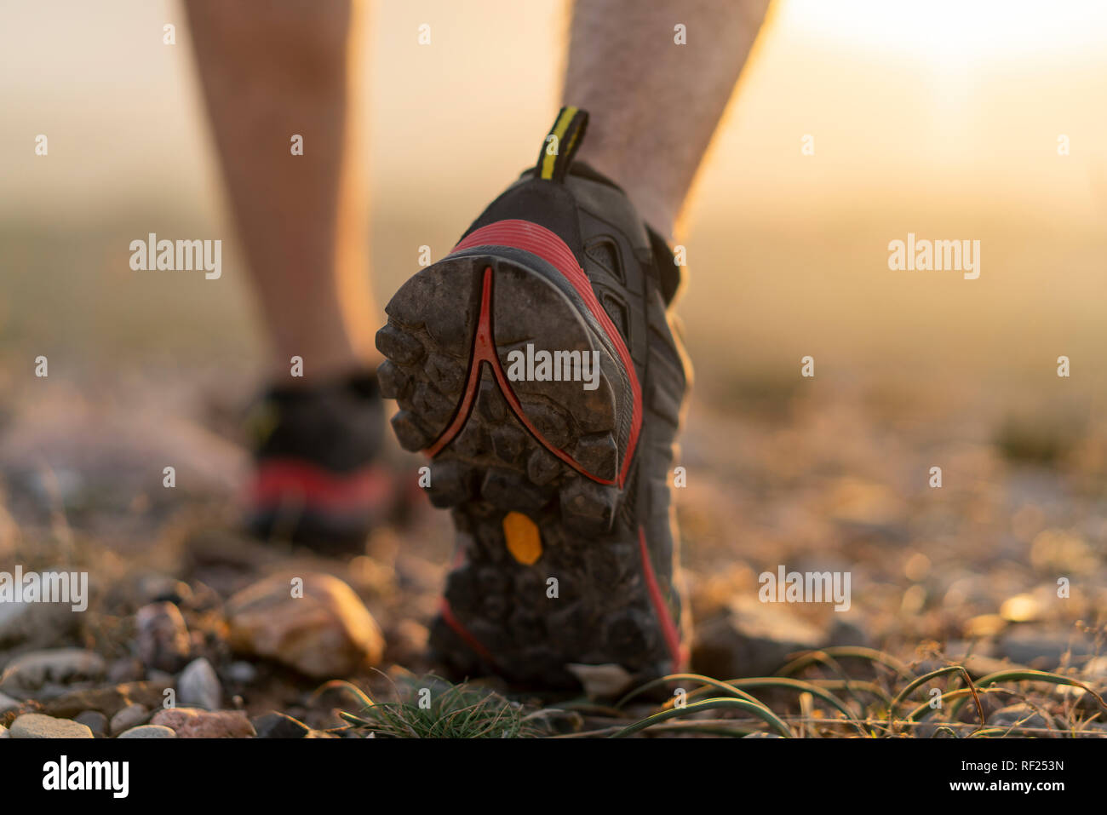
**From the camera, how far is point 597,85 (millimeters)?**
Somewhere near 500 millimeters.

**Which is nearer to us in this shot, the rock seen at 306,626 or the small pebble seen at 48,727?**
Pretty sure it's the small pebble.

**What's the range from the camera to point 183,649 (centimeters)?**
It's 53.3 centimeters away.

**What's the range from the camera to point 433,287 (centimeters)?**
It's 42.8 centimeters away.

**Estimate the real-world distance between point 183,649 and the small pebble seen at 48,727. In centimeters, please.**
They're about 8.8 centimeters apart.

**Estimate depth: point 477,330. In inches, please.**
The camera is 16.9 inches from point 477,330.

